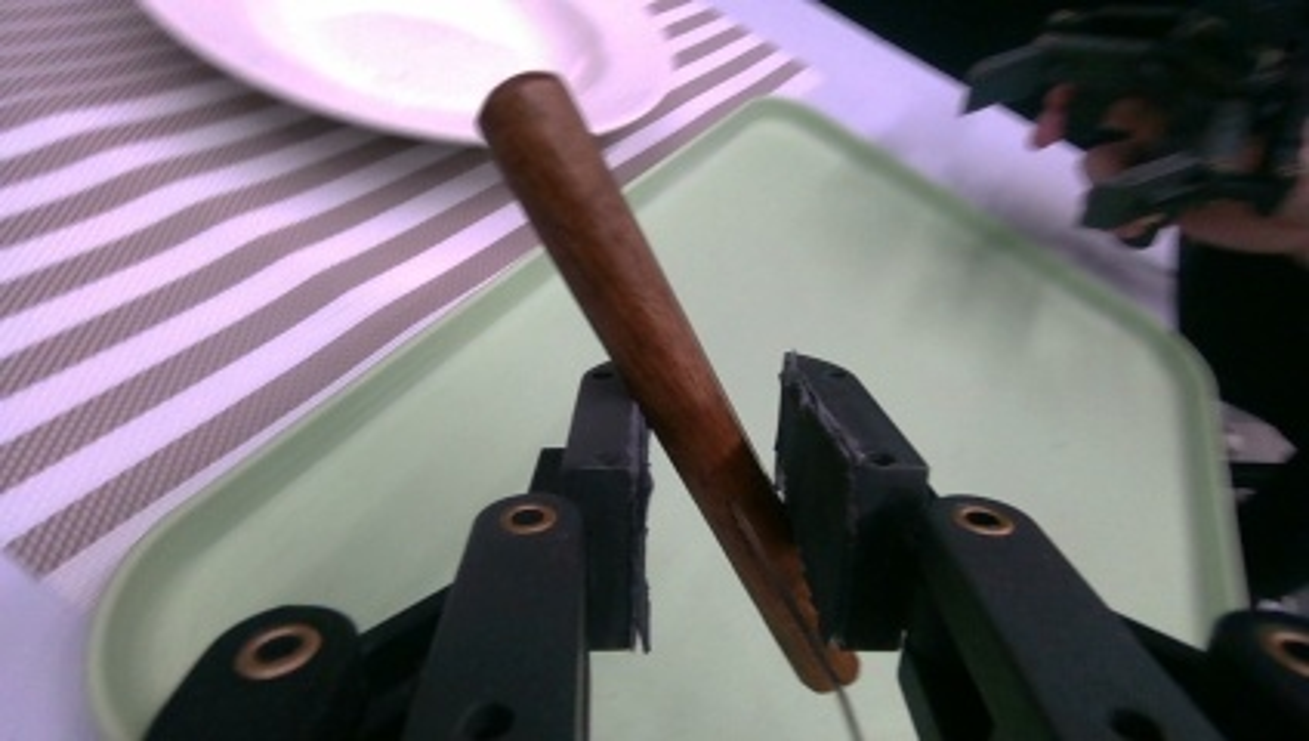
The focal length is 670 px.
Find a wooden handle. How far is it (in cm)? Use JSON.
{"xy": [532, 131], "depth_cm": 8.0}
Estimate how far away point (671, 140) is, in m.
0.33
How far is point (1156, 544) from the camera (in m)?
0.26
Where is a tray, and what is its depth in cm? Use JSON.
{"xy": [828, 260], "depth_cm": 30.3}
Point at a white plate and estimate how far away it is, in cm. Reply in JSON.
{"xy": [393, 66], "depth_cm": 28.2}
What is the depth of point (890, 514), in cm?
7.4
